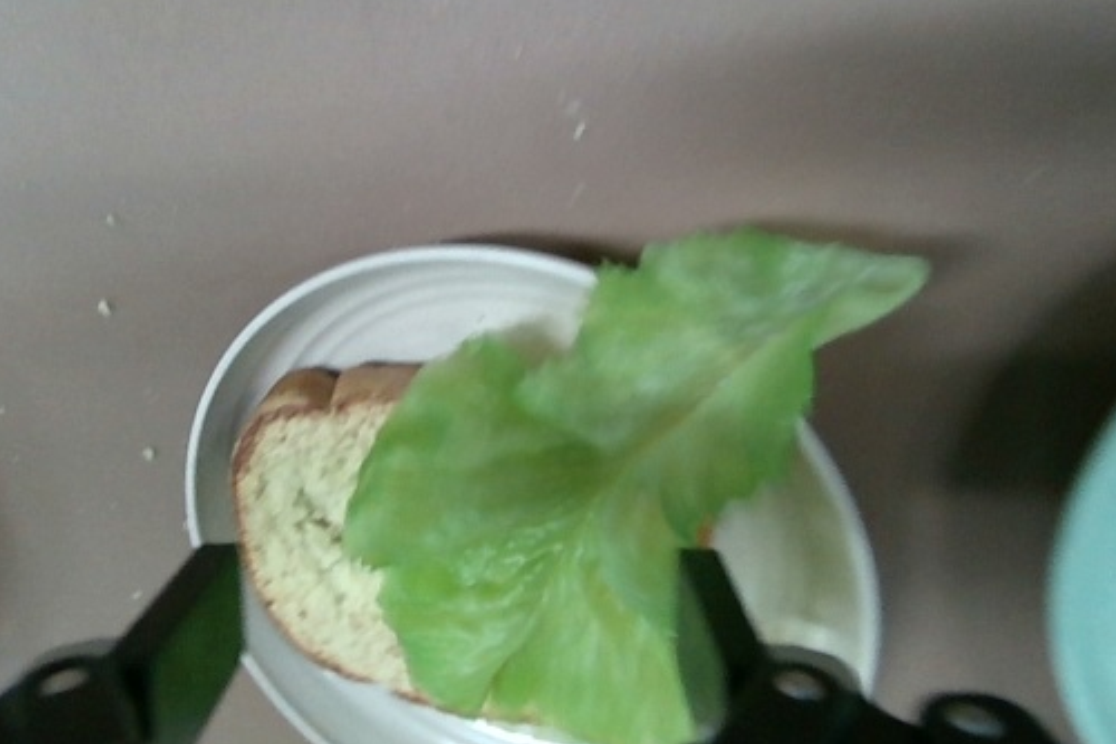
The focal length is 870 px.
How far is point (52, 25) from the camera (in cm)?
25.7
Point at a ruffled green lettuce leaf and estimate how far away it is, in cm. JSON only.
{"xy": [583, 488], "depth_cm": 18.2}
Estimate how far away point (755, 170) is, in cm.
21.0
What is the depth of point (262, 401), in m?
0.25
